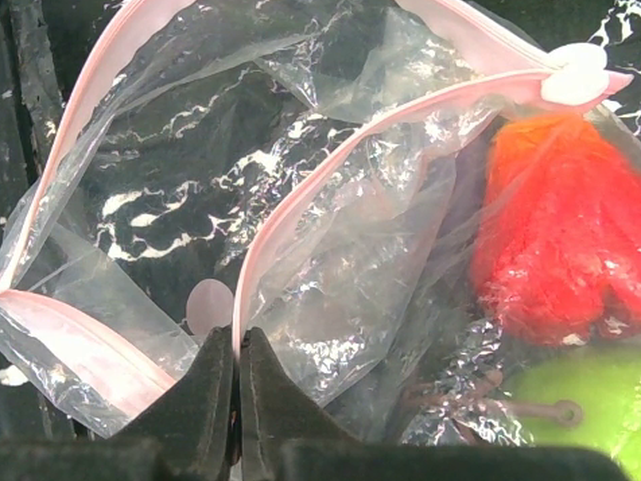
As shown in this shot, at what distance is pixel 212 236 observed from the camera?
0.285 metres

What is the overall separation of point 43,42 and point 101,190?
0.337ft

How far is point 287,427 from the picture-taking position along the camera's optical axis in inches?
3.25

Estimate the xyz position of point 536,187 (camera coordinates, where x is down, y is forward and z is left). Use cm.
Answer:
(-1.5, 17.6, -6.1)

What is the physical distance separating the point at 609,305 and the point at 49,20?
322 millimetres

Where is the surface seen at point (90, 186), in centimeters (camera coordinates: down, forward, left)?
(-2.9, 30.5, 12.5)

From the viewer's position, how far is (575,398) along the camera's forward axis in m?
0.168

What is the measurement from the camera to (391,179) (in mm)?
185

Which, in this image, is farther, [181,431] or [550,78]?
[550,78]

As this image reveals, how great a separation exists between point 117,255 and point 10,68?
5.66 inches

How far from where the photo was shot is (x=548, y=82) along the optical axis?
6.55 inches

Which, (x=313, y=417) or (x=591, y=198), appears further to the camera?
(x=591, y=198)

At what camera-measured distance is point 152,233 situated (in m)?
0.294

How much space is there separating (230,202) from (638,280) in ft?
0.581

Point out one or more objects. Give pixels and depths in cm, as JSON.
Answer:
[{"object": "zip-top bag", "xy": [212, 177], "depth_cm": 28.8}]

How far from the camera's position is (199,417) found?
0.277 ft

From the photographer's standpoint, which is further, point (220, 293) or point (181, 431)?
point (220, 293)

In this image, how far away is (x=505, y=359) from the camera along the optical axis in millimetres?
181
